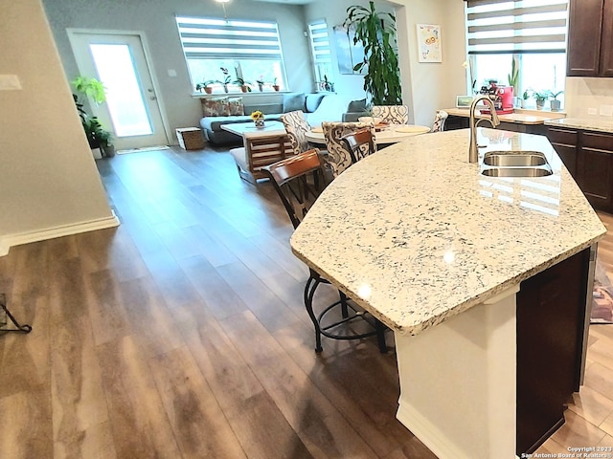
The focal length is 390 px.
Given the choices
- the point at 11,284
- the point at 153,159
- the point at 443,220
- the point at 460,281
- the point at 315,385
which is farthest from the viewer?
the point at 153,159

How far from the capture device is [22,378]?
6.72 feet

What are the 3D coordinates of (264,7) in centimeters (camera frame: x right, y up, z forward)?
(-90, 479, 848)

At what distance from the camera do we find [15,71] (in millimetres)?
3355

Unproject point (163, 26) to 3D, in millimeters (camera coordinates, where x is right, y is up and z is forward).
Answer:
(-2798, 3977, 7703)

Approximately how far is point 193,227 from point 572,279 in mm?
3278

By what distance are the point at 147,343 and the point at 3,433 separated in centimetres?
70

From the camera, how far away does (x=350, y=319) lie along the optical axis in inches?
86.5

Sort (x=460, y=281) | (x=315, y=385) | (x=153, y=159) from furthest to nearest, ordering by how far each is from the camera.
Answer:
(x=153, y=159)
(x=315, y=385)
(x=460, y=281)

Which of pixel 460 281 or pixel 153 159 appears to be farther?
pixel 153 159

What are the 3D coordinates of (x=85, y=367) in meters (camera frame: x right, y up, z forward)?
(-1.16, -0.73, 2.08)

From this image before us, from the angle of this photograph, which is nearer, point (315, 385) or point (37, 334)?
point (315, 385)

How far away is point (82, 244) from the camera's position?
371 cm

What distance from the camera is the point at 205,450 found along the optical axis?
154cm

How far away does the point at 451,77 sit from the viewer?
529cm

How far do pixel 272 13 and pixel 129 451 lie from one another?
8971 millimetres

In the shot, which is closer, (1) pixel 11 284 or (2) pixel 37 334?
(2) pixel 37 334

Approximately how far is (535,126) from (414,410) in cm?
346

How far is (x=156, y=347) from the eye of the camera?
2188 mm

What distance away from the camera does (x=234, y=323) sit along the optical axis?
2.32m

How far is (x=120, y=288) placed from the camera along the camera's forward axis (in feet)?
9.34

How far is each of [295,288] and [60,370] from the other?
4.53 ft

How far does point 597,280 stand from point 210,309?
2351 mm
